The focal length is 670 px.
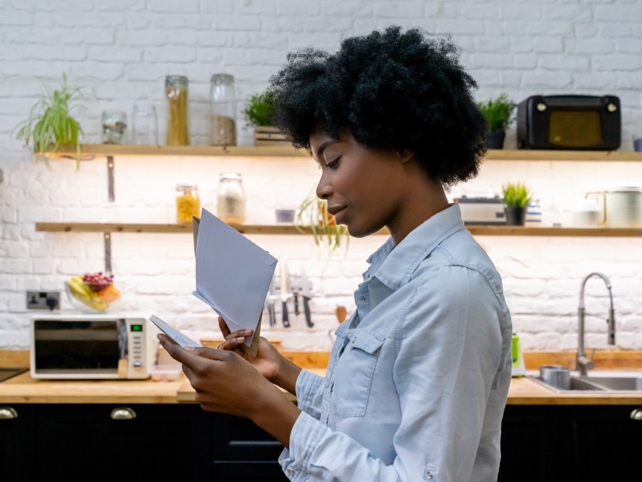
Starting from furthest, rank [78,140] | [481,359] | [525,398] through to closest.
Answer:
[78,140]
[525,398]
[481,359]

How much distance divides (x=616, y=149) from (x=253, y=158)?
1.63 m

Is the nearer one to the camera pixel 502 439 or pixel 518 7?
pixel 502 439

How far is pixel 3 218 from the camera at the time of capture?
3.05 meters

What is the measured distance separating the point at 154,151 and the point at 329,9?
109cm

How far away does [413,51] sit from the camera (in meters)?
1.00

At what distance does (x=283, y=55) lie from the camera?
3.21m

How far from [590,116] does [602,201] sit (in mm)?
420

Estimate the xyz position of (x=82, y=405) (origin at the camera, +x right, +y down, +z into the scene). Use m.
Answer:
(-0.87, 0.60, 2.39)

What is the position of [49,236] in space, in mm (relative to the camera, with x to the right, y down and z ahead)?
(-1261, -19, 3064)

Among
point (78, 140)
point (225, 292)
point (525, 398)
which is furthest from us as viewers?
point (78, 140)

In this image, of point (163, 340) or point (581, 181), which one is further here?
point (581, 181)

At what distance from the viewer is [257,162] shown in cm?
315

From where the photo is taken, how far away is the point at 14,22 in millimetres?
3087

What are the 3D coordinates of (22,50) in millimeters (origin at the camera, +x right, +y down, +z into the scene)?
(-1390, -886, 3089)

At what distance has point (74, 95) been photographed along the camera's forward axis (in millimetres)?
3097

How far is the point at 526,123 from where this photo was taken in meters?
3.04

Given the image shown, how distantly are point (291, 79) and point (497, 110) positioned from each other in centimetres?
211

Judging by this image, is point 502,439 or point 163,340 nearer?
point 163,340

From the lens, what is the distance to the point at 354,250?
10.4ft

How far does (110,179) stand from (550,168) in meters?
2.07

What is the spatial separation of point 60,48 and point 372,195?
2631mm

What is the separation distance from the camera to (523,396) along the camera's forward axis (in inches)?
95.2
